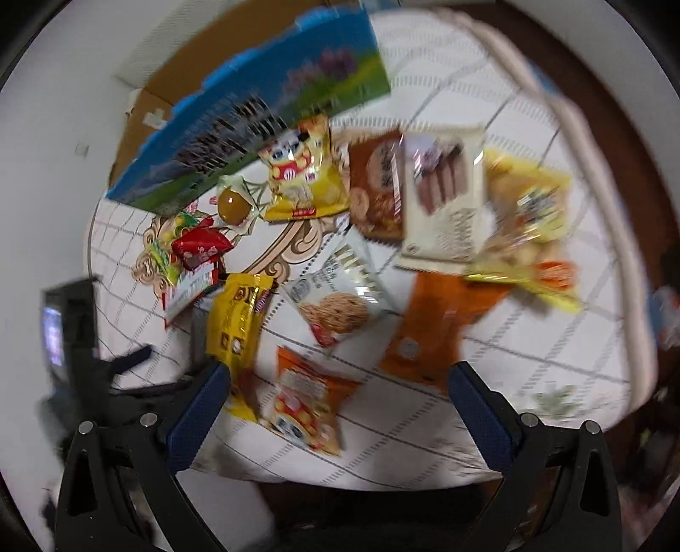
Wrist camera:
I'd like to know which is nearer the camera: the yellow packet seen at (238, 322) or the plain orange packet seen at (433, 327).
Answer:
The plain orange packet
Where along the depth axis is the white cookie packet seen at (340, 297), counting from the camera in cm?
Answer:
21.4 cm
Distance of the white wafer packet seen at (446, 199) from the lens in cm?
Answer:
17.0 cm
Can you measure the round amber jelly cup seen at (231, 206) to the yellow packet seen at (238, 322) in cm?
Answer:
11.6 cm
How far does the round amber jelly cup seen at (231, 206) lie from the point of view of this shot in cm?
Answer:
24.5 cm
